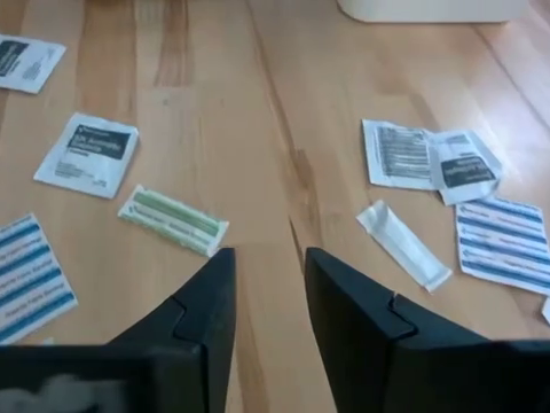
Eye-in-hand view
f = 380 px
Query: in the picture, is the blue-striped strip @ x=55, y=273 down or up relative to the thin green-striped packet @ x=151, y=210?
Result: down
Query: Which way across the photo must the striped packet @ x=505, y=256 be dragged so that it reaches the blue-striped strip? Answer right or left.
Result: left
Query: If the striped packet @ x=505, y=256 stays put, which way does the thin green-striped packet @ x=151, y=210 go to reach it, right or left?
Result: right
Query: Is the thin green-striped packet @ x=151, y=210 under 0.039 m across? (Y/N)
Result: Y
